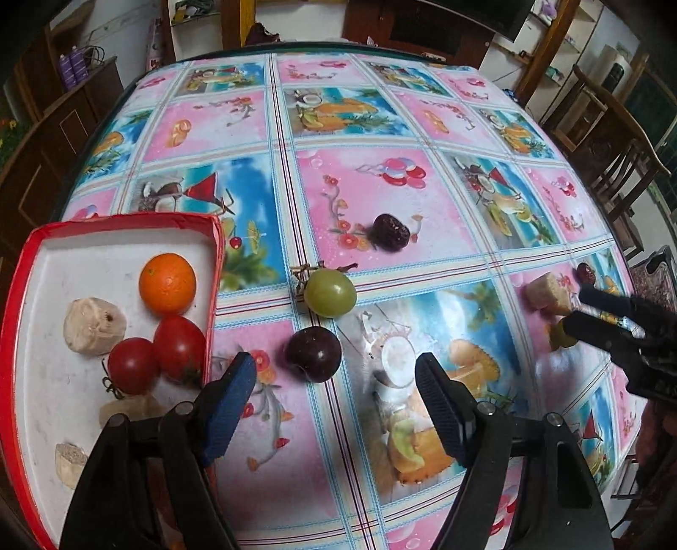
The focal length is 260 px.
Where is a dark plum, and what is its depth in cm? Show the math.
Location: (313, 353)
Opposite edges: (291, 336), (336, 371)
Apparent size = sqrt((336 - 291)**2 + (371 - 336)**2) = 57 px
Real size ~ 2.8 cm
Distance = focal length * real size / apparent size = 260 * 2.8 / 57 = 12.8 cm
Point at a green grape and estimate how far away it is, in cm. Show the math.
Location: (330, 292)
Opposite edges: (304, 293), (356, 293)
Apparent size = 356 - 304 = 52 px
Real size ~ 2.8 cm
Distance = focal length * real size / apparent size = 260 * 2.8 / 52 = 14.0 cm
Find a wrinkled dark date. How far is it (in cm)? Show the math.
Location: (390, 239)
Opposite edges: (373, 223), (406, 246)
Apparent size = sqrt((406 - 373)**2 + (246 - 223)**2) = 40 px
Real size ~ 2.6 cm
Distance = focal length * real size / apparent size = 260 * 2.6 / 40 = 16.9 cm
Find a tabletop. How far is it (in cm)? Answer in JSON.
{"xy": [423, 127], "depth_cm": 24.6}
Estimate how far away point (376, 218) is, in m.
0.166
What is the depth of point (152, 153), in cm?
18.2
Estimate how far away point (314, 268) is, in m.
0.148
